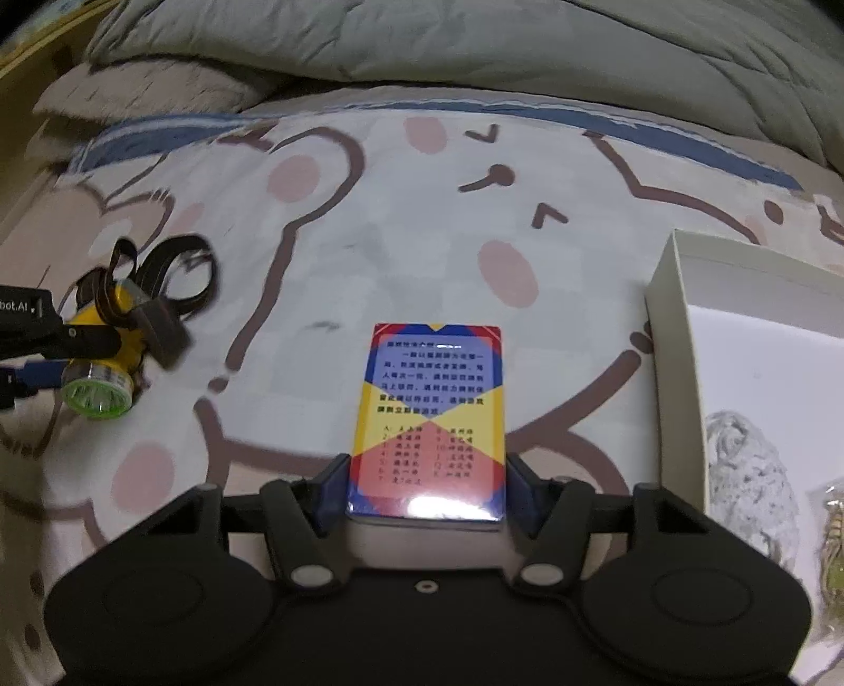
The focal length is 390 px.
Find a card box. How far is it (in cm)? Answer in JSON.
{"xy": [430, 412], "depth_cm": 13.6}
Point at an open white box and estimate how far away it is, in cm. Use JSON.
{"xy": [677, 337], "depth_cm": 14.5}
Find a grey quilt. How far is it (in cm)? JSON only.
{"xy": [475, 41], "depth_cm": 32.6}
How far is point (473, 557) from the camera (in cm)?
13.8
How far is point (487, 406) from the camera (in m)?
0.14
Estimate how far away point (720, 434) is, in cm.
12.1
